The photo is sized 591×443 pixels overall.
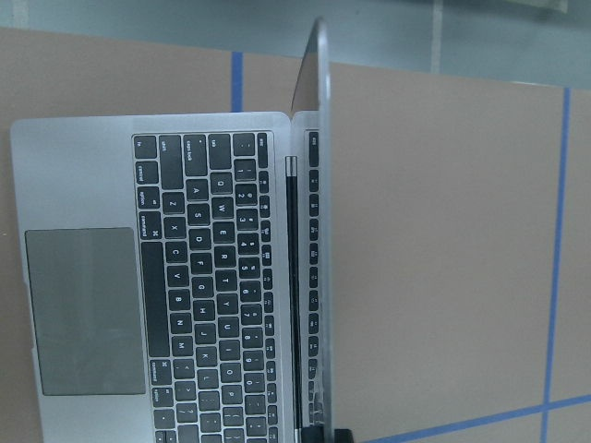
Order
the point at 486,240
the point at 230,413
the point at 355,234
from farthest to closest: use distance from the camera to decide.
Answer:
the point at 486,240
the point at 355,234
the point at 230,413

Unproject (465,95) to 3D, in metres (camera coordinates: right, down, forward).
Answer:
(0.186, -0.139, 0.467)

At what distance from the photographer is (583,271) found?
0.54m

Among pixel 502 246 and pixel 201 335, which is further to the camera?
pixel 502 246

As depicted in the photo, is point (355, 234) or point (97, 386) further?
point (355, 234)

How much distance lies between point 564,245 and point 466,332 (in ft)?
0.56

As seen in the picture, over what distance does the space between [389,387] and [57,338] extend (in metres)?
0.33

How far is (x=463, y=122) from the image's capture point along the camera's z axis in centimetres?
46.9

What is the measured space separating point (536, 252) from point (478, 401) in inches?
7.50

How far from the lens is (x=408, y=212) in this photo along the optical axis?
0.46m

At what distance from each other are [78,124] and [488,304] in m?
0.46

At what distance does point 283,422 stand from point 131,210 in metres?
0.22

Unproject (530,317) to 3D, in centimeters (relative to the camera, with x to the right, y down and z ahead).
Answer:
(28.7, 11.4, 52.2)

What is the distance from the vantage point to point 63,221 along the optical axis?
1.105ft

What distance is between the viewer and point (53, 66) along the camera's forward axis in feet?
1.12

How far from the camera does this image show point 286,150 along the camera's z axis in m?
0.35

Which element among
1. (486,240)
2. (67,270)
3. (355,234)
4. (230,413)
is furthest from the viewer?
(486,240)

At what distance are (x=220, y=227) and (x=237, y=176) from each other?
43 mm

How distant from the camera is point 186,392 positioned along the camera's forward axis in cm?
35.9

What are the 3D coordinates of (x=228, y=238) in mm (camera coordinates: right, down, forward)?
(-54, 12, 348)

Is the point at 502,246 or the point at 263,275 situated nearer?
the point at 263,275

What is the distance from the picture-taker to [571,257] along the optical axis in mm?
534

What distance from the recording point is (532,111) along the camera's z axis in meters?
0.50
